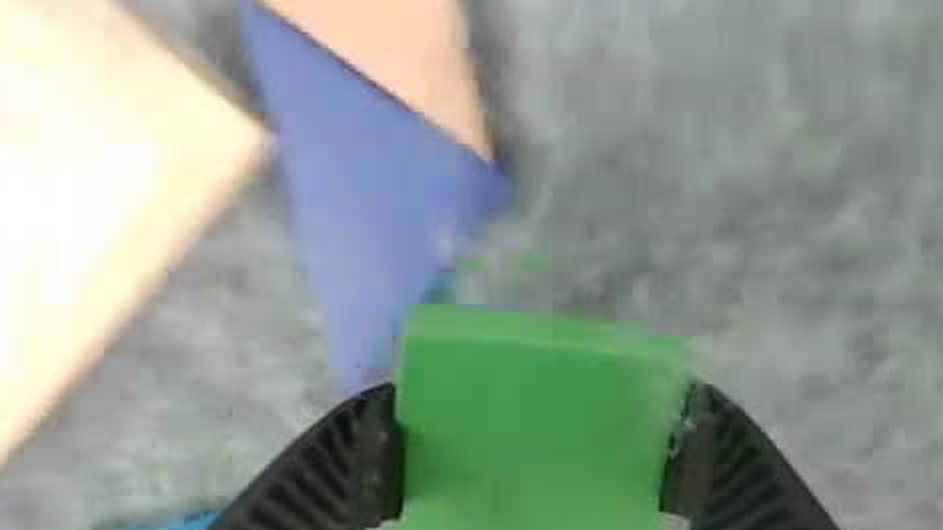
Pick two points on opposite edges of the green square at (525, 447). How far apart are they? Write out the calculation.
Physical size ≈ 3.6 cm
Edge pixels: (404, 434), (665, 463)
Apparent size = √((665 - 404)² + (463 - 434)²) = 263 px
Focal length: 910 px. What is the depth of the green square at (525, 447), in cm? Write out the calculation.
Distance from the camera = focal length · physical size / apparent size = 910 · 3.6 / 263 = 12.5 cm
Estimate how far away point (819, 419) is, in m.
0.172
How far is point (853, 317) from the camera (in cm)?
16.6
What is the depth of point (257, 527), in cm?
9.7
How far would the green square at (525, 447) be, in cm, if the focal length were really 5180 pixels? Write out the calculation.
Distance from the camera = focal length · physical size / apparent size = 5180 · 3.6 / 263 = 70.9 cm
